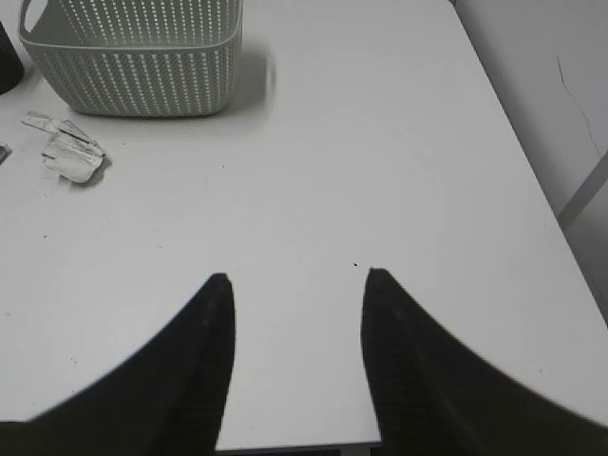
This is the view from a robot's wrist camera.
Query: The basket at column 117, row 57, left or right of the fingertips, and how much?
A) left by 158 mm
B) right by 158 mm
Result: A
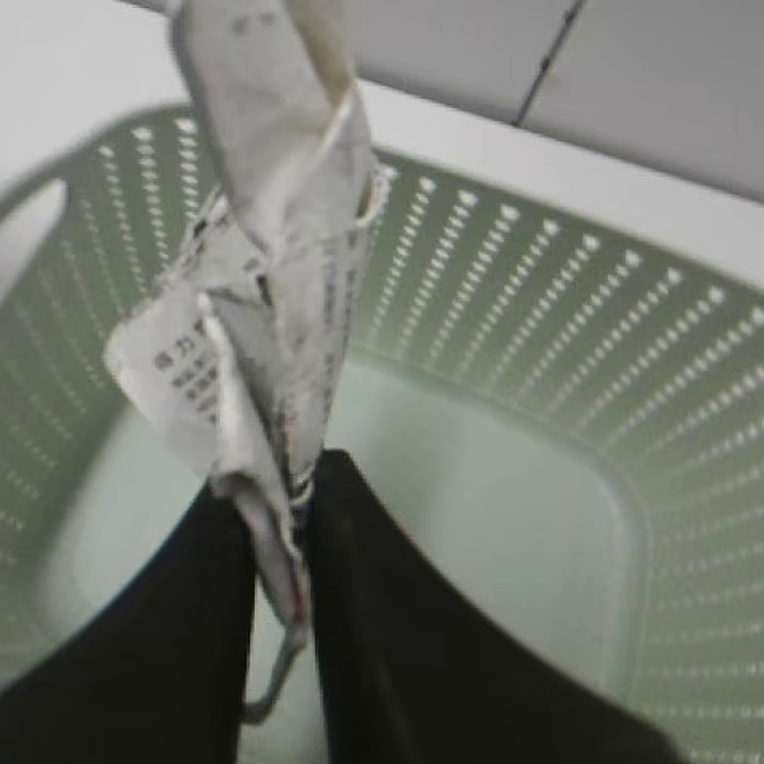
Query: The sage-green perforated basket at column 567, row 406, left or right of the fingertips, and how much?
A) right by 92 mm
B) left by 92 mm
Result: A
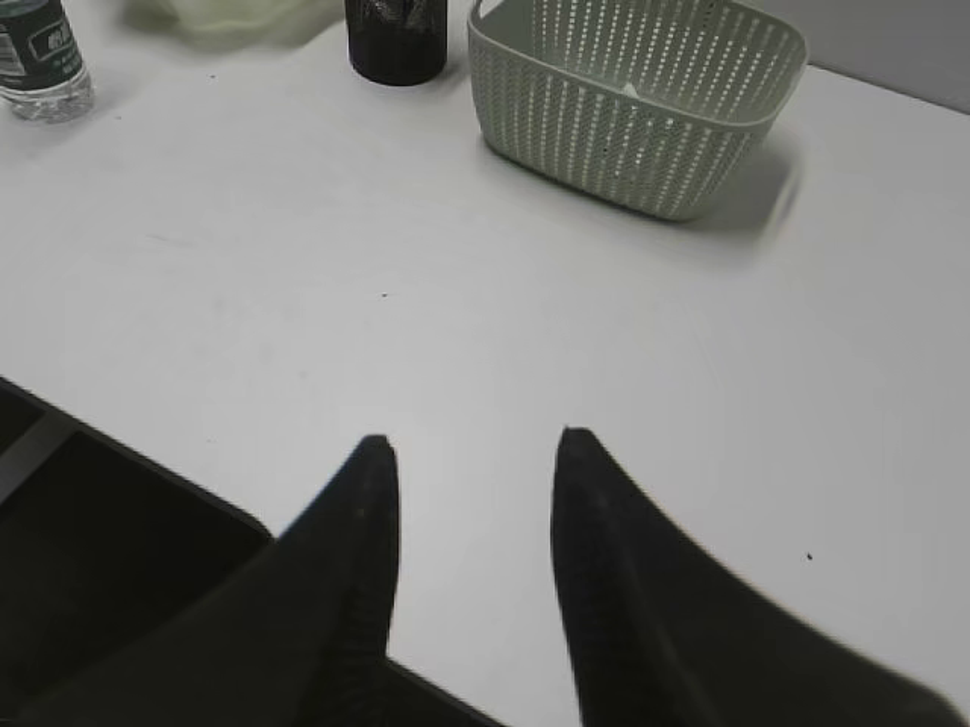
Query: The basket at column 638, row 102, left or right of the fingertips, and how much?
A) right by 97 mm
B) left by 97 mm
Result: A
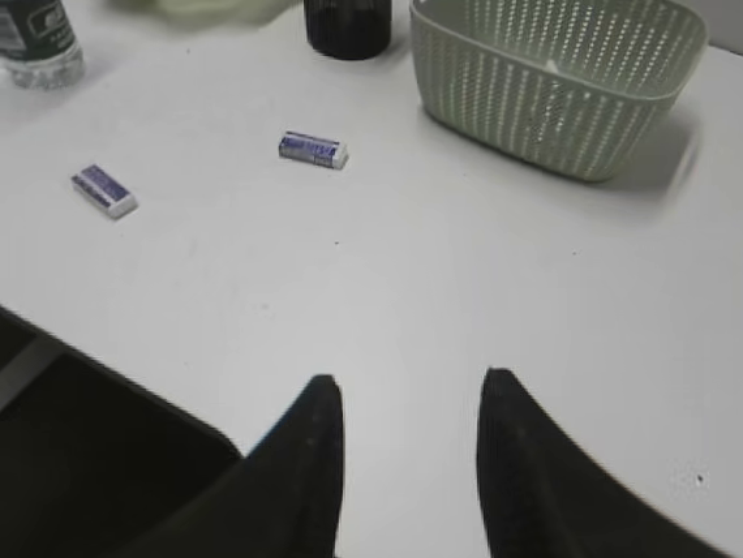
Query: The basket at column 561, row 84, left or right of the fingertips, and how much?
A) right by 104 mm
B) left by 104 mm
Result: A
